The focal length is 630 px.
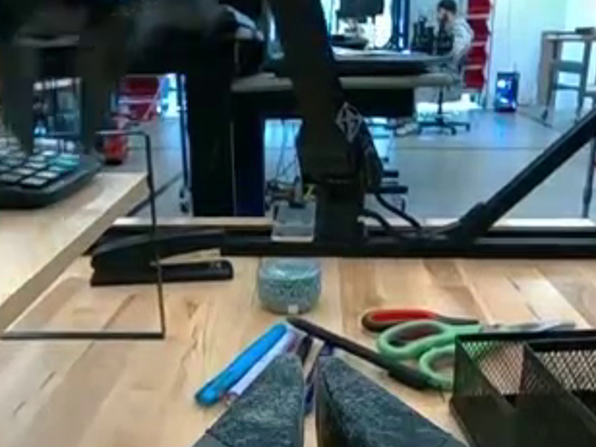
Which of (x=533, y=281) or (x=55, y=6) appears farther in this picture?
(x=533, y=281)

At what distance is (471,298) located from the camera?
0.637 m

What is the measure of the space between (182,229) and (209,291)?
178 mm

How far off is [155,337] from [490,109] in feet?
15.653

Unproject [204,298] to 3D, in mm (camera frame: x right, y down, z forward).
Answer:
(-97, 78, 631)

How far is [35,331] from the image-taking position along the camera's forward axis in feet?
1.816

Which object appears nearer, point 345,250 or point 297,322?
point 297,322

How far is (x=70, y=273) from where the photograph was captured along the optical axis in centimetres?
70.3

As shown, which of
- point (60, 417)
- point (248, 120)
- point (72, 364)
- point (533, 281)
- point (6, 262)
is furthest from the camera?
point (248, 120)

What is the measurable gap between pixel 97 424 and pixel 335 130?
1.345 ft

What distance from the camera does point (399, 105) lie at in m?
1.051

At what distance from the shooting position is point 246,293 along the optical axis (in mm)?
649

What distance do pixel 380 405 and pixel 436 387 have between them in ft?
1.330

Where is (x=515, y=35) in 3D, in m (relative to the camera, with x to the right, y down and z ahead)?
(1.584, -1.365, 4.843)

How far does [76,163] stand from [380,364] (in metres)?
0.279

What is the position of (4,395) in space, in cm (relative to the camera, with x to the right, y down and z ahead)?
(-22.2, 13.0, 44.9)

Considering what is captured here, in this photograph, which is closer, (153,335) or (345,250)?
(153,335)

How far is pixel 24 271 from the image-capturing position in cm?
30.9

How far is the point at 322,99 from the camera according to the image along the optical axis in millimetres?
677

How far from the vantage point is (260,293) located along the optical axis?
61.2cm

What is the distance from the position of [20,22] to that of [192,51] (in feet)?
2.302

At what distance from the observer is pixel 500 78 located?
4.923 meters

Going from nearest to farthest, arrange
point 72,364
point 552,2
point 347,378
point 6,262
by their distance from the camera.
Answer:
point 347,378, point 6,262, point 72,364, point 552,2
